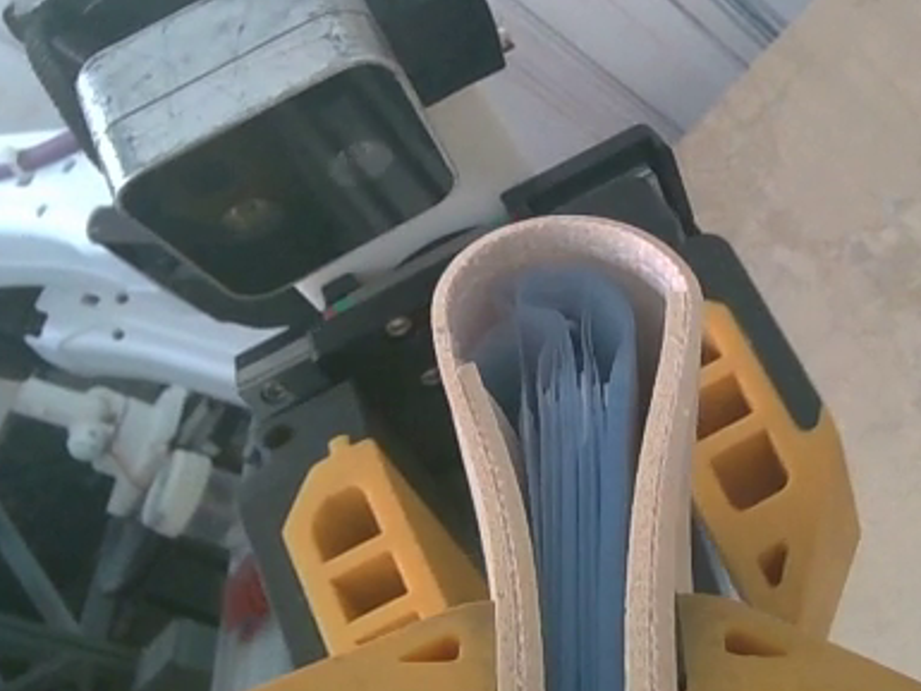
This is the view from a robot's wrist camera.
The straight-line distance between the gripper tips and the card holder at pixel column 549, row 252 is 1.6in.
